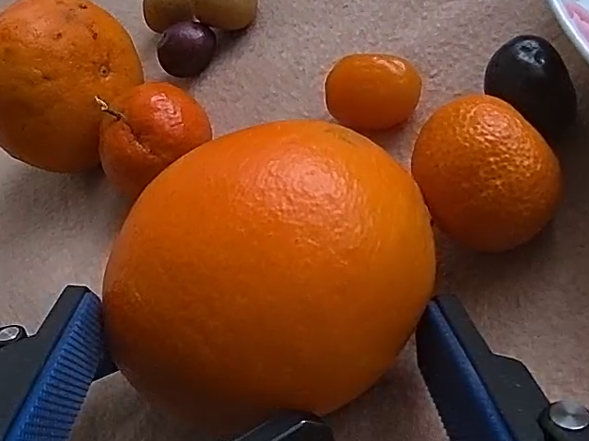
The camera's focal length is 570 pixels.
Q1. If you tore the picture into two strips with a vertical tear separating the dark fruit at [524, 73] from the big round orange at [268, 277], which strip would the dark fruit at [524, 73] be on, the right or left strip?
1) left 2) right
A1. 2)

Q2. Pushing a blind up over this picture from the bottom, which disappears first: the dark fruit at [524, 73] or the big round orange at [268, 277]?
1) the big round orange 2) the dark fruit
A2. 1)

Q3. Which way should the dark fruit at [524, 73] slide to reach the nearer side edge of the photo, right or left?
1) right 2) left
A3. 1)

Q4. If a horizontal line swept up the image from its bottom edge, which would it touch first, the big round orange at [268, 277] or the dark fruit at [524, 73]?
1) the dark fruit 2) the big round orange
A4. 2)

